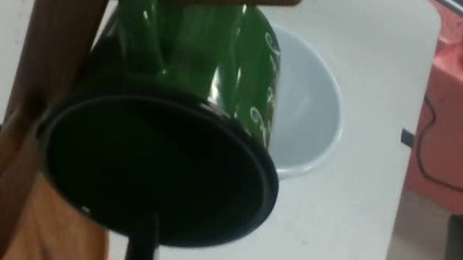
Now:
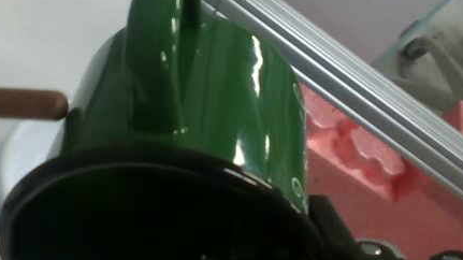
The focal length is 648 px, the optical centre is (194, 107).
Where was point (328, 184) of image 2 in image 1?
[455, 102]
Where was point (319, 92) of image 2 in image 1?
[447, 5]
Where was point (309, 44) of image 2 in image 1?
out of view
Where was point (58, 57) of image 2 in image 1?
out of view
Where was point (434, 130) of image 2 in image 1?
out of view
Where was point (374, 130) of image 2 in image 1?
out of view
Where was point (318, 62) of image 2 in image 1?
out of view
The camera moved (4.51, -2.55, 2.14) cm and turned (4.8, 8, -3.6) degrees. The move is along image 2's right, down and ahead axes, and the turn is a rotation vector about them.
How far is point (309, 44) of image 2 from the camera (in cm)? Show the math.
Match in image 1: out of view, so can't triangulate
Estimated depth ≈ 90.3 cm
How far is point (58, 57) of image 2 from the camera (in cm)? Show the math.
Match in image 1: out of view, so can't triangulate
Estimated depth ≈ 59.8 cm
